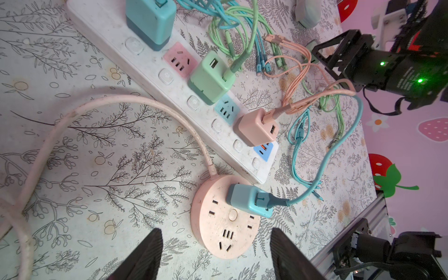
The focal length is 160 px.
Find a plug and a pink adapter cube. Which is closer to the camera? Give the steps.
Plug: pixel (150, 15), depth: about 14.4 cm
Pink adapter cube: pixel (257, 133), depth: about 20.1 cm
Compare the depths: 14.4 < 20.1
Answer: plug
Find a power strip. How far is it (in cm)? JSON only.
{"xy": [98, 16], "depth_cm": 15.7}
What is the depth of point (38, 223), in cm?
14.1
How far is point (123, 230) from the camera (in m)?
0.172
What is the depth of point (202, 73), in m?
0.168
